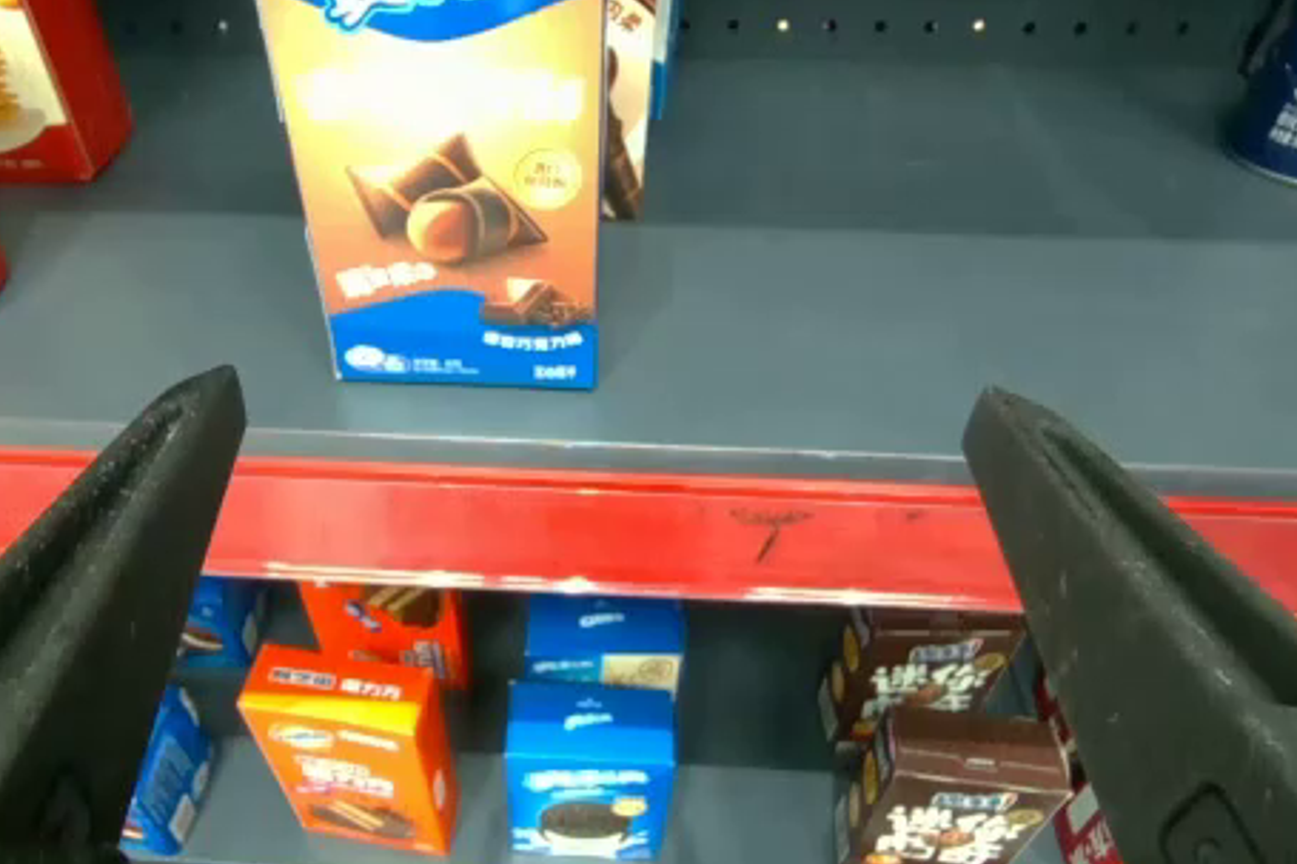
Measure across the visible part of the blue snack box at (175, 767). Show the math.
Actual span ~ 8.7 cm
Edge pixels: (151, 852), (193, 707)
Apparent span = sqrt((193 - 151)**2 + (852 - 707)**2) = 151 px
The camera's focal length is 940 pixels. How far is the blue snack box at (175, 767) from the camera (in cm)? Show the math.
Distance = focal length * actual span / apparent span = 940 * 8.7 / 151 = 54.2 cm
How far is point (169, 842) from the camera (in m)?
0.56
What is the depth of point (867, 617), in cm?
52.8
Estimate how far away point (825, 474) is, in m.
0.27
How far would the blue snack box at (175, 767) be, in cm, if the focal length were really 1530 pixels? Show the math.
Distance = focal length * actual span / apparent span = 1530 * 8.7 / 151 = 88.2 cm
